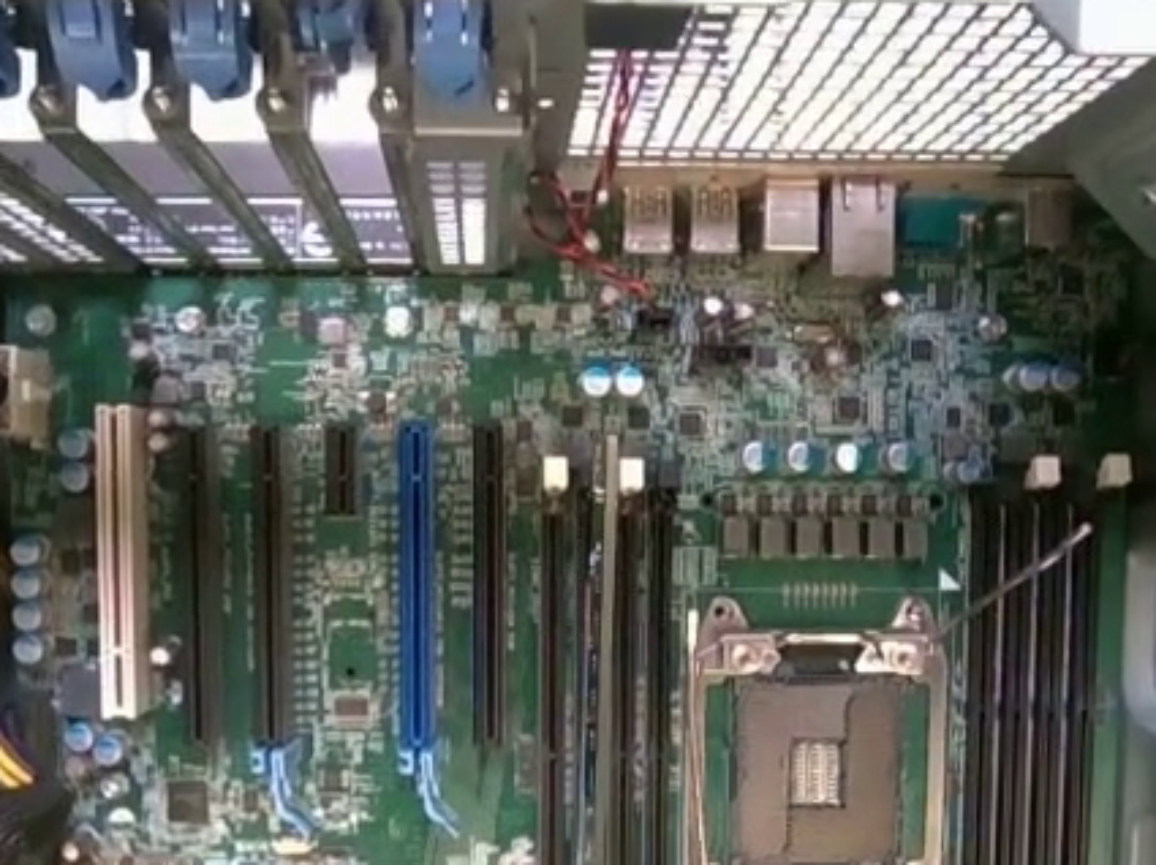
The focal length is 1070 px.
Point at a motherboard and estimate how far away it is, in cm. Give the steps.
Location: (439, 594)
Edges: (14, 646), (1118, 627)
Apparent size = √((1118 − 14)² + (646 − 627)²) = 1104 px
Actual size ≈ 31.7 cm
Depth = focal length × actual size / apparent size = 1070 × 31.7 / 1104 = 30.7 cm
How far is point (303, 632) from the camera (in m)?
0.308
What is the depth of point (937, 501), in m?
0.308
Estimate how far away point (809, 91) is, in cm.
22.0
